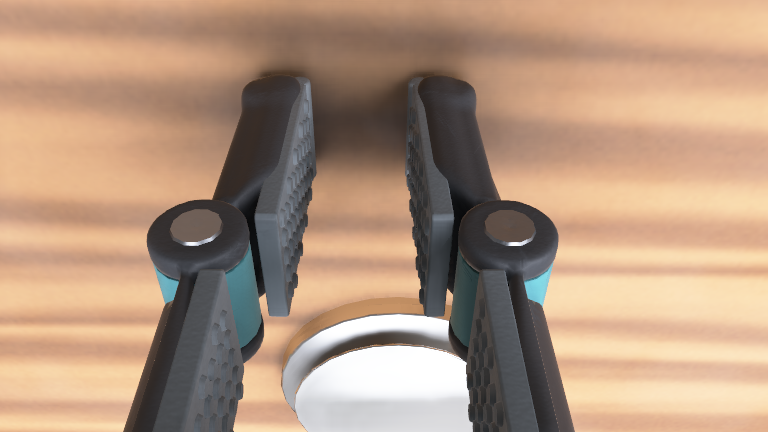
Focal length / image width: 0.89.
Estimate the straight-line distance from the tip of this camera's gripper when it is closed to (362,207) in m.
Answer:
0.031

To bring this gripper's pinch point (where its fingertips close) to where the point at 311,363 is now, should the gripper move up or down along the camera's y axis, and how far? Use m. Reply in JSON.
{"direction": "down", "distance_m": 0.052}

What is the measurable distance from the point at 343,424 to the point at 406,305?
47 mm

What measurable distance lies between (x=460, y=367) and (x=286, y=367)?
0.050 meters

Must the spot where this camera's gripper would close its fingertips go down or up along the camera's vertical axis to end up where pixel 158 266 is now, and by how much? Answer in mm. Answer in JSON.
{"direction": "down", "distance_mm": 17}

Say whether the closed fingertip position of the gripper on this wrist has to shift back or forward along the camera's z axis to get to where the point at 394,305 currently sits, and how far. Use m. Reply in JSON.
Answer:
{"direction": "forward", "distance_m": 0.049}

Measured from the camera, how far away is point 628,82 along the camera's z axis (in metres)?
0.143

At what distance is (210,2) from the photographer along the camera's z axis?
13.1cm

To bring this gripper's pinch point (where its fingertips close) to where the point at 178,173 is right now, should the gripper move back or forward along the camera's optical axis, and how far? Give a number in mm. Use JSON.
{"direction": "forward", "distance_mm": 22}

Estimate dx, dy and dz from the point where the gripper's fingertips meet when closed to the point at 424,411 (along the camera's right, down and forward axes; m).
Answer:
(0.017, 0.067, 0.065)

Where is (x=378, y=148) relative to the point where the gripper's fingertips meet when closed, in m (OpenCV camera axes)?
(0.004, -0.005, 0.018)

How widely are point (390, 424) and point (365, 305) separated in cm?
4.4

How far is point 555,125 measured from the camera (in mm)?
150

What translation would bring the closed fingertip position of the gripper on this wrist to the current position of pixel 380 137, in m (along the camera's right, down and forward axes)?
(0.004, -0.008, 0.016)

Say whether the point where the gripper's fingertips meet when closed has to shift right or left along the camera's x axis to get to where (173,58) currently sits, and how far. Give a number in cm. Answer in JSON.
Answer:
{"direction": "left", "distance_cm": 3.8}

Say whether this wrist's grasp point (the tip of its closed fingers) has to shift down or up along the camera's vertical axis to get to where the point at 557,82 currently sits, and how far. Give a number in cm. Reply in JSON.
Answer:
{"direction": "up", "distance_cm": 1.8}

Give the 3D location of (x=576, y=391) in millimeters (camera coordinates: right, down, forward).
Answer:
(61, 56, 218)

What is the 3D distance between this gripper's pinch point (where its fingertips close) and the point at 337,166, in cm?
2.2

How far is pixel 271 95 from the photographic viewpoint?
13.1 cm

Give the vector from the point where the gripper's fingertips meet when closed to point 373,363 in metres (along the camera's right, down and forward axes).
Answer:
(0.002, 0.050, 0.050)
